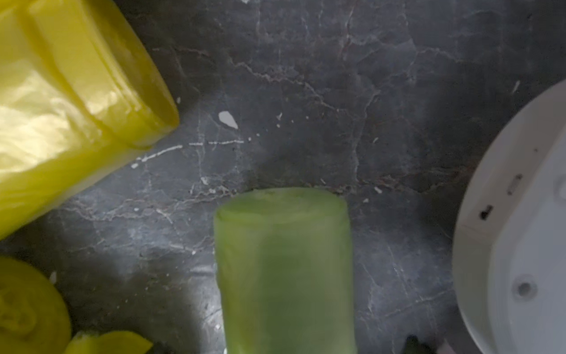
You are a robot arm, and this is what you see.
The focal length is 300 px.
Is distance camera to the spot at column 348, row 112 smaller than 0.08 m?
Nope.
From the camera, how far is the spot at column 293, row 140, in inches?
5.3 in.
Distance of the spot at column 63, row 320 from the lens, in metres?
0.127 m.
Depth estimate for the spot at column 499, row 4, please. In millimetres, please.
132 mm.
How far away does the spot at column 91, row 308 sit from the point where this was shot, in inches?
5.4 in.
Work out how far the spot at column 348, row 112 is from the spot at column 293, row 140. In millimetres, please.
27 mm.
